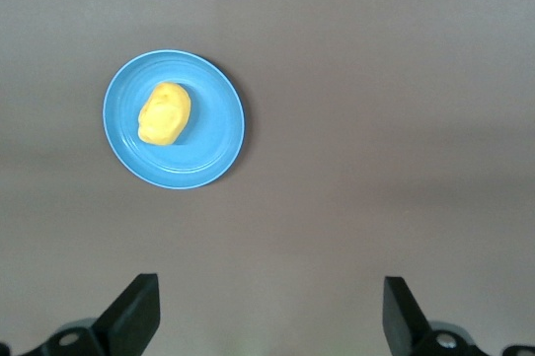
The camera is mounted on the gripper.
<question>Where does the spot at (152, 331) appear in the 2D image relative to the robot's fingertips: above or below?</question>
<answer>below</answer>
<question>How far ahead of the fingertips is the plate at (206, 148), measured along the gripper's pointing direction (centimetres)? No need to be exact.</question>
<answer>40 centimetres</answer>
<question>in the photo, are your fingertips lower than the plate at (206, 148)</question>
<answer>yes</answer>
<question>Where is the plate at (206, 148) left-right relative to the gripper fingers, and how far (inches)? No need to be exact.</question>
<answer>left: 5 inches</answer>
